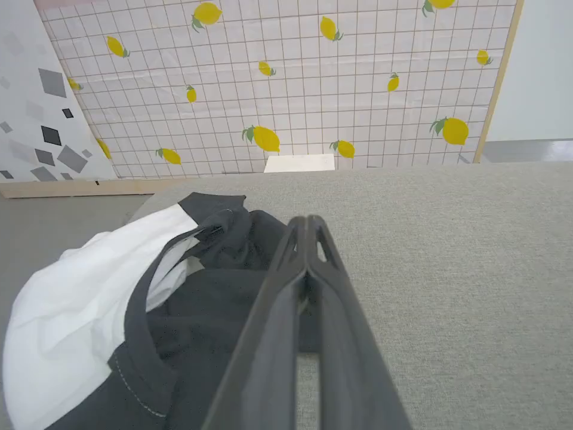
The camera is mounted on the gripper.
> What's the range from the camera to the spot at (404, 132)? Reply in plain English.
It's about 35.0 in away.
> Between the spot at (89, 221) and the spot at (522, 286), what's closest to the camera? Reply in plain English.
That's the spot at (522, 286).
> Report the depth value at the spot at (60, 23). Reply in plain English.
It's about 30.5 in away.
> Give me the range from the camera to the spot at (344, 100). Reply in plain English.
About 33.4 in from the camera.
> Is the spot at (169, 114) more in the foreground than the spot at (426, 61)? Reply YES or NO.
NO
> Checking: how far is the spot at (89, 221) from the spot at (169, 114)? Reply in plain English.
I'd say 19.7 in.
